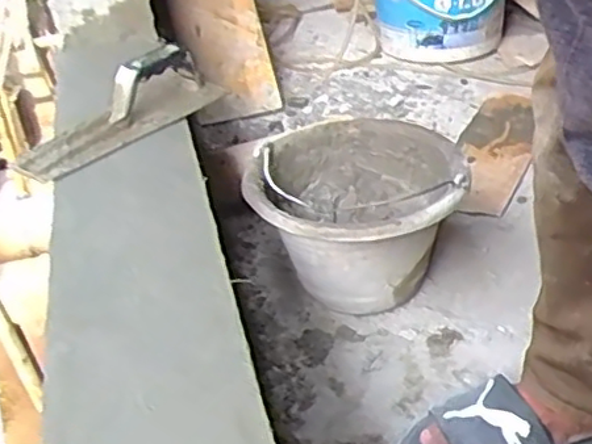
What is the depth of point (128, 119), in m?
0.754
